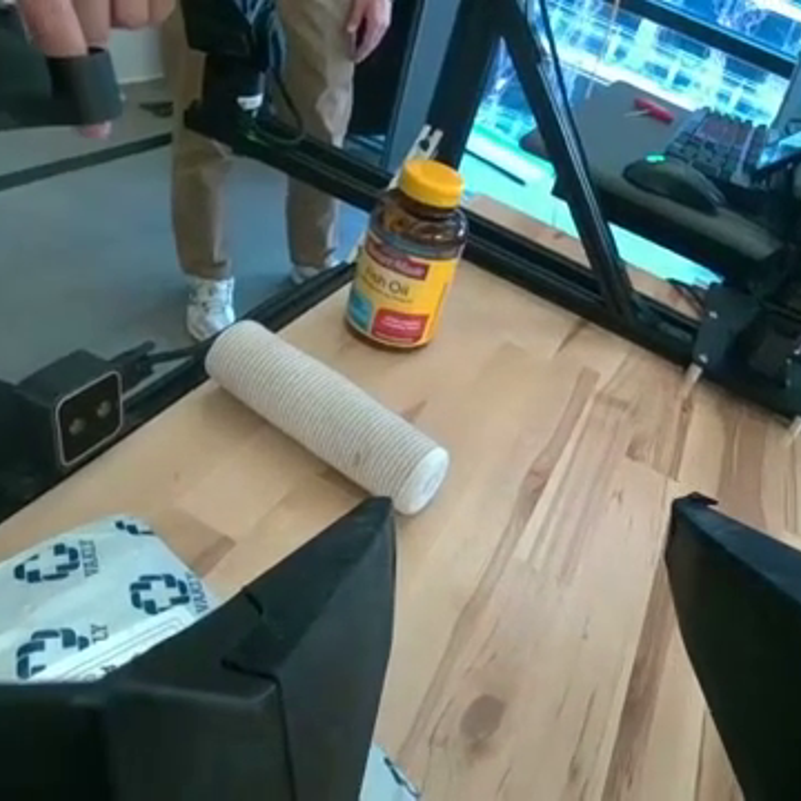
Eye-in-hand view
Report fingertip-to-yellow lid at pixel (432,185) range. [centimeters] Tell me briefly. -> 43.0 cm from the fingertips.
Tell me which way, left or right, the TCP should go for the bottle at pixel (408,256). Tell me briefly. -> The bottle at pixel (408,256)? left.
Camera view: the white roll at pixel (285,386) left or right of the gripper? Tell me briefly. -> The white roll at pixel (285,386)? left.
Tell me the along-axis distance from the gripper's tips to the white roll at pixel (285,386). [centimeters] Tell me briefly. -> About 31.5 cm.
Guess how far the bottle at pixel (408,256) is from the lens. [centimeters] Tell me briefly. -> About 51.6 cm.
